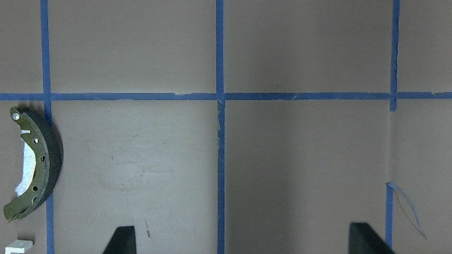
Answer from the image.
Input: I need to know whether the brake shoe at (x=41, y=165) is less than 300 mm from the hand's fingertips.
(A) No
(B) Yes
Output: (A) No
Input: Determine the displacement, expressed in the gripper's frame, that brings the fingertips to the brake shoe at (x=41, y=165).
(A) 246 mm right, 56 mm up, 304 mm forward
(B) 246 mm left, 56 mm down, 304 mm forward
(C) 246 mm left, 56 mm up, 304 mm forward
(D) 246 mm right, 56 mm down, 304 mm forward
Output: (B) 246 mm left, 56 mm down, 304 mm forward
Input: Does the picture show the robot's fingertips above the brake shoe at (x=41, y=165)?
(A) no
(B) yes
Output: (A) no
